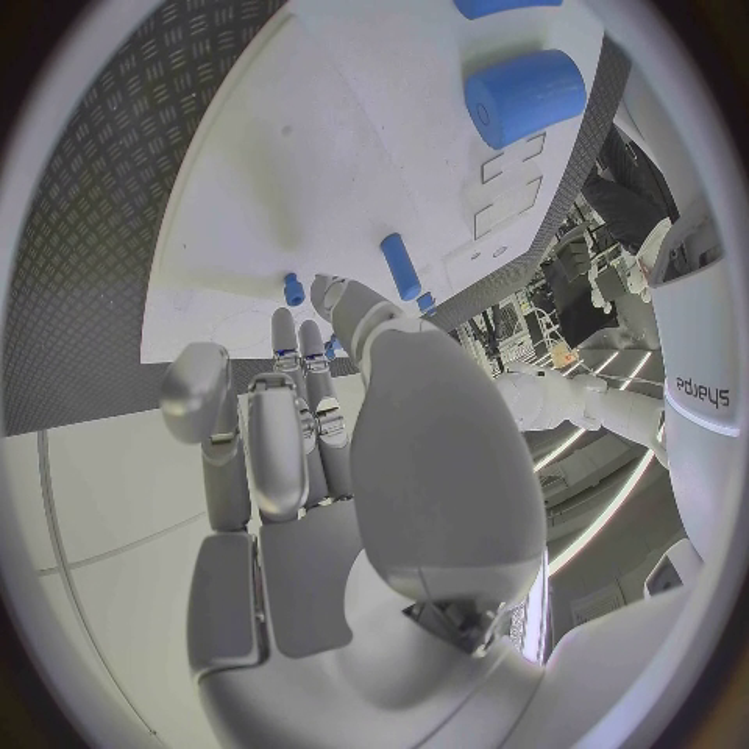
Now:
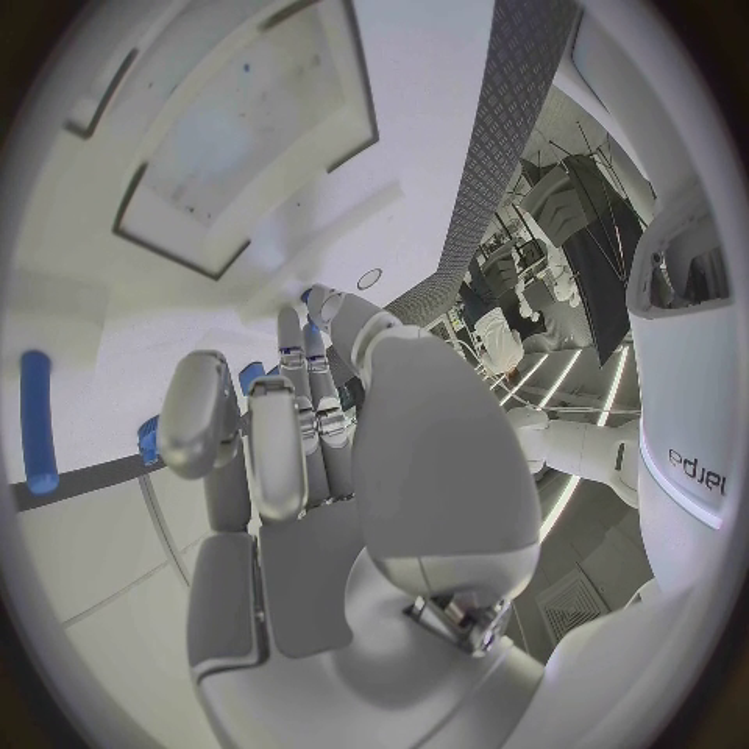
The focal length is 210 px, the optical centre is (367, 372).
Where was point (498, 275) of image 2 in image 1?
[571, 258]
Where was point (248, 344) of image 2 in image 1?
[432, 268]
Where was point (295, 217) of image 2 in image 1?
[497, 199]
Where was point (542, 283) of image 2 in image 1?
[615, 272]
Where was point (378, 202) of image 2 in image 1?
[523, 197]
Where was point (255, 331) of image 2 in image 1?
[441, 259]
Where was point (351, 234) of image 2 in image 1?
[508, 212]
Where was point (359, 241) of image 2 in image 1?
[509, 216]
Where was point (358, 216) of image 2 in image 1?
[514, 203]
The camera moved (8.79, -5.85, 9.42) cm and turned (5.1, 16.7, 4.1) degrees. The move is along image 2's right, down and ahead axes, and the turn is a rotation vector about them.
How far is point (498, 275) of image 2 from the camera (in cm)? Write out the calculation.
Match in image 1: (571, 258)
Lens distortion: too large to triangulate
Depth ≈ 168.0 cm
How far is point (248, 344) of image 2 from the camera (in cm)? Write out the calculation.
Match in image 1: (432, 268)
Lens distortion: too large to triangulate
Depth ≈ 14.1 cm
